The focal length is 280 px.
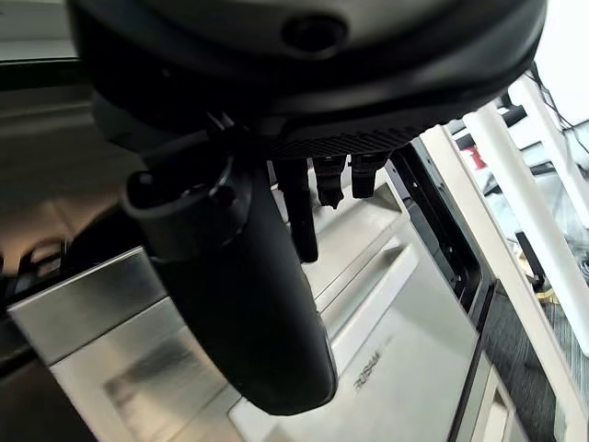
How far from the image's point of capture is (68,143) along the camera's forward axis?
13.8 cm

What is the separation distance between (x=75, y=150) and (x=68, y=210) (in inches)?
1.25

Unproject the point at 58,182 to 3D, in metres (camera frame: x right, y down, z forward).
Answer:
(-0.112, -0.023, 0.132)

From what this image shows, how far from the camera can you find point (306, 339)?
3.45 inches

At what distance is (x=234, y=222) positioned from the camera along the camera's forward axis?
6.5 cm

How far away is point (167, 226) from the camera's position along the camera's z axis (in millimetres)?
62

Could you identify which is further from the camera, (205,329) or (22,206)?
(22,206)

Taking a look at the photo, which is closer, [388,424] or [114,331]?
[114,331]

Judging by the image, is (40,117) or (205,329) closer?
(205,329)

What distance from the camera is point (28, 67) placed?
0.138 metres

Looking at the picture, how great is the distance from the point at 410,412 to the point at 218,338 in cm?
20.7

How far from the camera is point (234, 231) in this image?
0.215ft

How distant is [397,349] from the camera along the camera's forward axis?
0.745 feet

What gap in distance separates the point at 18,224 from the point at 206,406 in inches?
4.78

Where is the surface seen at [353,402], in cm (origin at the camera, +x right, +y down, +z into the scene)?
(4.1, 11.8, 19.0)

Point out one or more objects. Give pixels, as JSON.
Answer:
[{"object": "silver door panel", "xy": [386, 350]}]

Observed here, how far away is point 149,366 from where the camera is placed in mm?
133

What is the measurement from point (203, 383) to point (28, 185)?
0.125m
